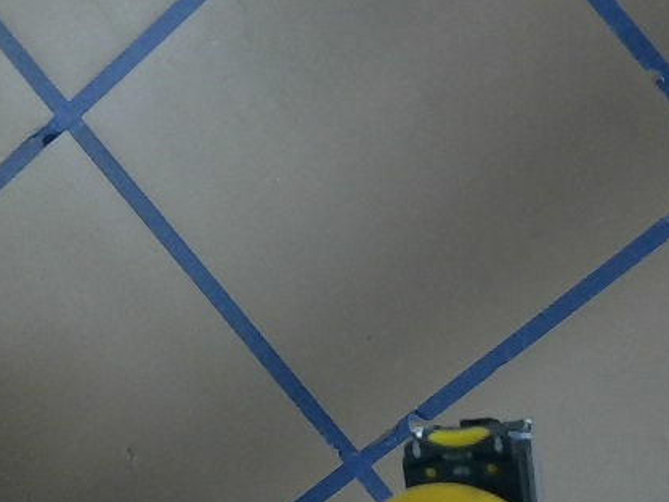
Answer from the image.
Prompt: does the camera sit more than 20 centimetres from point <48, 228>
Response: yes

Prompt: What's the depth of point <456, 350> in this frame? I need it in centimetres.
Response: 37.7

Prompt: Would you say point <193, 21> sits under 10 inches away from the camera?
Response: no

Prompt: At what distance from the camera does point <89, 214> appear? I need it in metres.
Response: 0.411

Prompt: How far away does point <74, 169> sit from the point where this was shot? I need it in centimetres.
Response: 41.1

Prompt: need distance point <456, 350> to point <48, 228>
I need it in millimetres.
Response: 228

